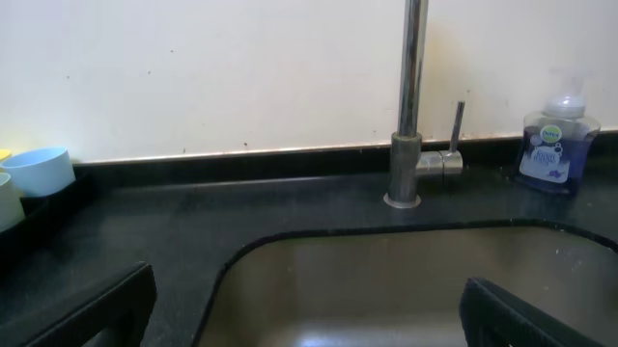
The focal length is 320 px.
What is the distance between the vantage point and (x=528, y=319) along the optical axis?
0.07 metres

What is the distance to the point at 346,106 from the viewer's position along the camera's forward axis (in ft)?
1.57

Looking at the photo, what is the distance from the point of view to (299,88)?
0.47 meters

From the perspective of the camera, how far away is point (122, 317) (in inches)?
3.17

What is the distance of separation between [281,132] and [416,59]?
22.6cm

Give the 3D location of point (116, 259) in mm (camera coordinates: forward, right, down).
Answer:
(372, -227, 99)

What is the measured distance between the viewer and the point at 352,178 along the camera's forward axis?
1.633 feet

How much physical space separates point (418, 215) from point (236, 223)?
0.774 ft

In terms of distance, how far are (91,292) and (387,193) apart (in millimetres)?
407

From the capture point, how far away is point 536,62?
456mm

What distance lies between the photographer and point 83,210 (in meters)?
0.48

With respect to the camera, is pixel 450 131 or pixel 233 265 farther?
pixel 450 131

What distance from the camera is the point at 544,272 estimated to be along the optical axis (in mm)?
343

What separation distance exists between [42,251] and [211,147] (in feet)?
0.84

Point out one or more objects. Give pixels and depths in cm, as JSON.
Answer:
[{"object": "soap bottle", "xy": [553, 145], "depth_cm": 41.1}]

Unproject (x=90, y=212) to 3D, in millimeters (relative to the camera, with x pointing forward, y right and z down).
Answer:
(472, -327, 54)

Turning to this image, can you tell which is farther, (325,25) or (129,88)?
(129,88)

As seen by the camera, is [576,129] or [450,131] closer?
[576,129]
